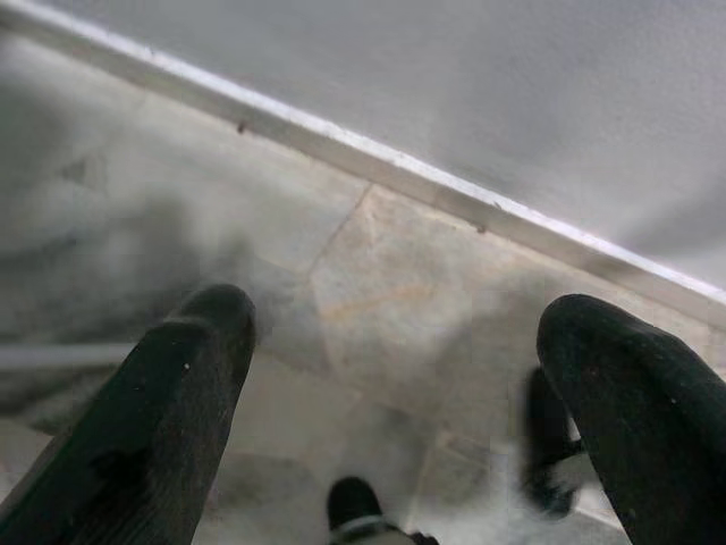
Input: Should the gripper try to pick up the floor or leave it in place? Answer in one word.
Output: Leave
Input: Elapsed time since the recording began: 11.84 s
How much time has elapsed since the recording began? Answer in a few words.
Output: 11.84 s
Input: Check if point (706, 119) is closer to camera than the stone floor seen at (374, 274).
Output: Yes
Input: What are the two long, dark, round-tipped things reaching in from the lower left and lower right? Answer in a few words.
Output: The gripper's fingers
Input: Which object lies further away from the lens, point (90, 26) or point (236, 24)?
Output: point (90, 26)
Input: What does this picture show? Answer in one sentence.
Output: A blurry downward view past two dark gripper fingers shows a pale, stone-patterned floor beside a grey surface with a light edge, with dark shoe-like shapes near the bottom.
